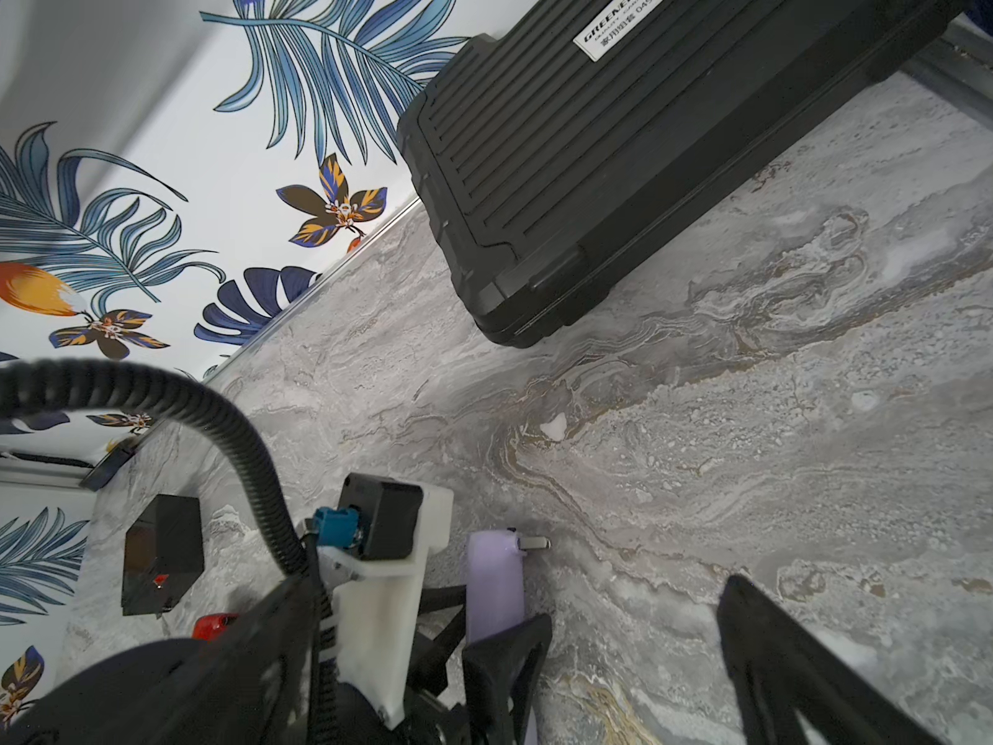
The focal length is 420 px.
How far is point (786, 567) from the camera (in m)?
0.21
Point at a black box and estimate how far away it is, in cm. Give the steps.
Pixel: (166, 552)
Edges: (124, 553), (203, 558)
Apparent size = sqrt((203 - 124)^2 + (558 - 553)^2) = 79 px
Real size: about 9.1 cm
Distance = focal length * real size / apparent size = 420 * 9.1 / 79 = 48.4 cm
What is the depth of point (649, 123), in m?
0.26
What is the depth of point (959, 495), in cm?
18.9
